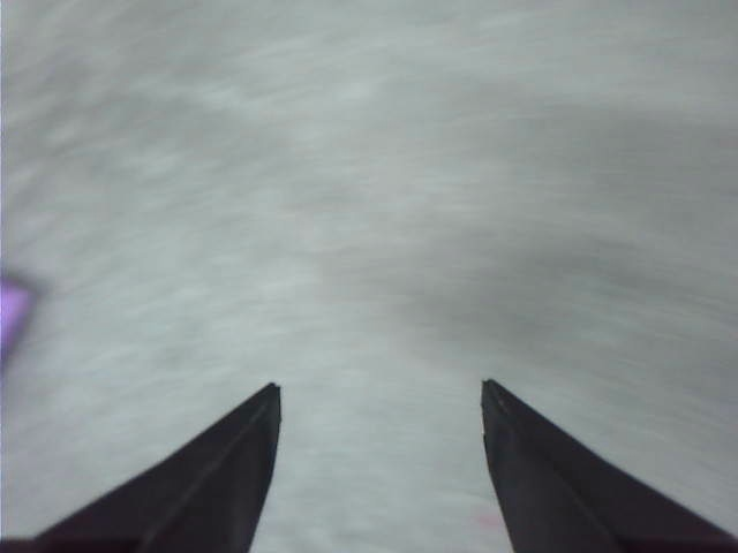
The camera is 268 mm above the work surface.
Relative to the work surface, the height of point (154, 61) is 0 mm.
